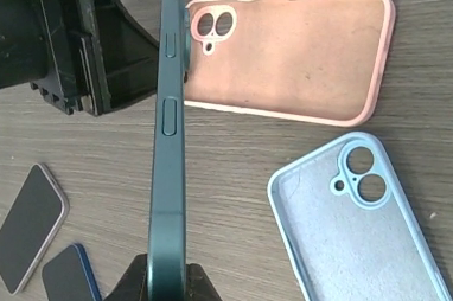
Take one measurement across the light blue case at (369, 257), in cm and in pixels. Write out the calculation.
Real span ≈ 7.7 cm
Endpoints: (302, 287), (423, 235)
Span in pixels = √((423 − 302)² + (287 − 235)²) = 132 px
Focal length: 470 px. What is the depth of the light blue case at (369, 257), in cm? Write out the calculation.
Depth = focal length × real span / span in pixels = 470 × 7.7 / 132 = 27.4 cm
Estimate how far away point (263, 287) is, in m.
0.319
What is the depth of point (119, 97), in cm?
30.2
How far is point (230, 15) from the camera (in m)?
0.324
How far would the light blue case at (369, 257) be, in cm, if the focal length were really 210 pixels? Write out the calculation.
Depth = focal length × real span / span in pixels = 210 × 7.7 / 132 = 12.2 cm
